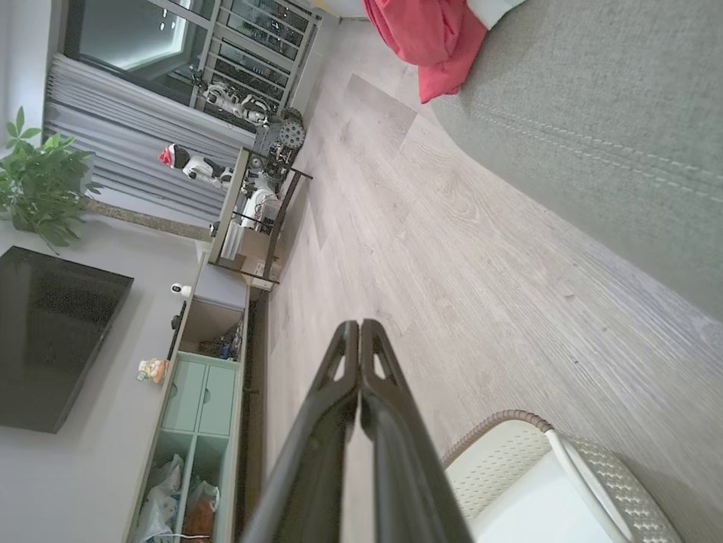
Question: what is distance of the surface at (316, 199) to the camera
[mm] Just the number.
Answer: 2227

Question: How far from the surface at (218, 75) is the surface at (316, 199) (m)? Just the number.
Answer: 2.195

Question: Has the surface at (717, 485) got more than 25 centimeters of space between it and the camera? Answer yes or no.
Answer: yes

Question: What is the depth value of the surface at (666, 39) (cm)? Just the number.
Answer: 16.5

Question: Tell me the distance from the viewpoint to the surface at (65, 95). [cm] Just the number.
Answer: 321.1

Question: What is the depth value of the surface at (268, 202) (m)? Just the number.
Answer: 3.152

